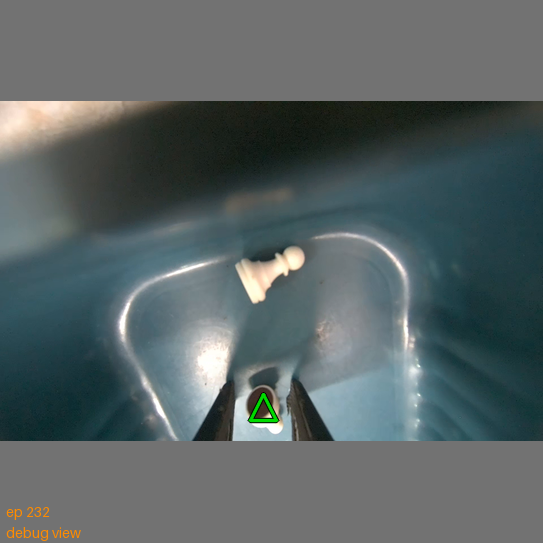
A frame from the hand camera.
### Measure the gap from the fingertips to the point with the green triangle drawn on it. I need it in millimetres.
7

